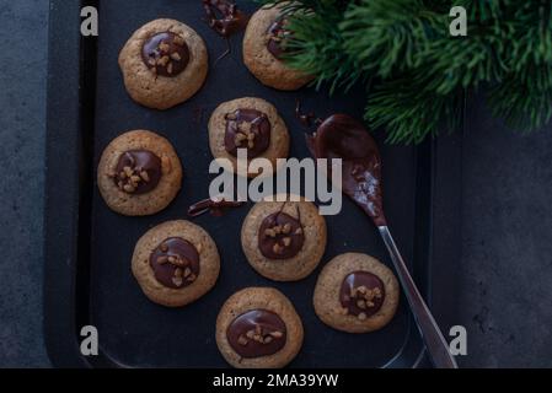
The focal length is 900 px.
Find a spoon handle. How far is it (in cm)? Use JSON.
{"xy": [419, 308], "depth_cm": 51.6}
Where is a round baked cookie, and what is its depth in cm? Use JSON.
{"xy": [164, 64], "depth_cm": 51.8}
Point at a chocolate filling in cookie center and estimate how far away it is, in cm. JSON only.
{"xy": [257, 333], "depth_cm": 51.9}
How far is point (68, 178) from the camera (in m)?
0.51
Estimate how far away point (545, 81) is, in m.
0.44
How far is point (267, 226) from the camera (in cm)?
52.2
